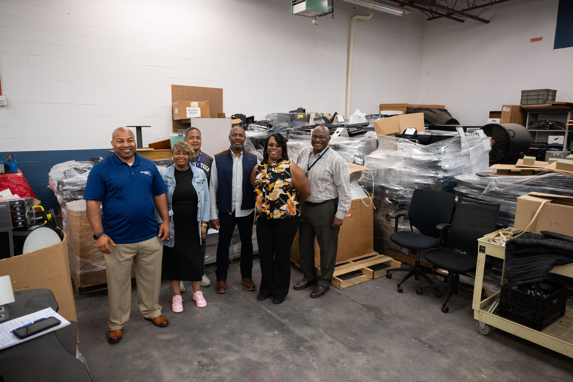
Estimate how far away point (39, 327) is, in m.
1.193
